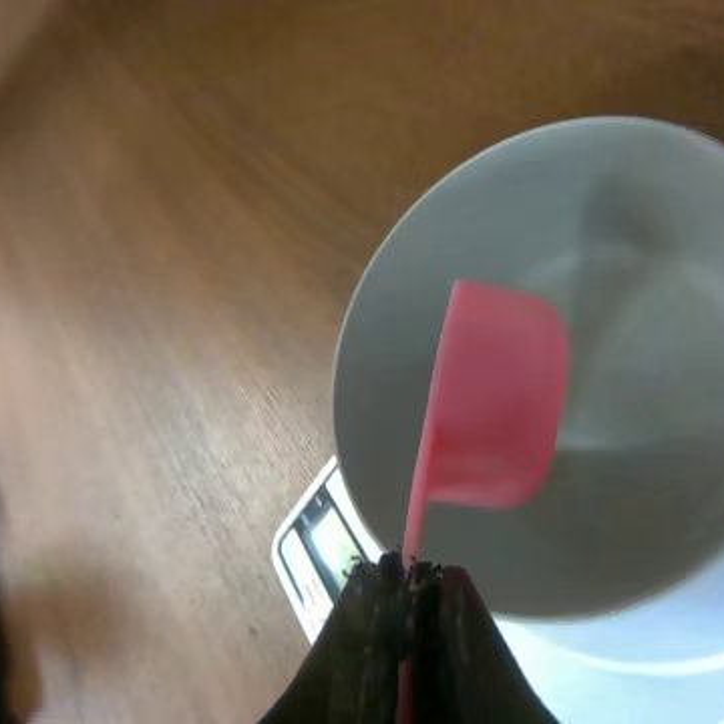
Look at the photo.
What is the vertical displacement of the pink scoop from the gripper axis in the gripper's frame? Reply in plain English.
In the gripper frame, the vertical correction needed to align with the pink scoop is 0.019 m up.

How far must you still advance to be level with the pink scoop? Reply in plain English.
The forward distance from the fingertips along the gripper's axis to the pink scoop is 0.031 m.

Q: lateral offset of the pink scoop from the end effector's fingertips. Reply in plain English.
Relative to the jaws, the side-to-side position of the pink scoop is 0.013 m right.

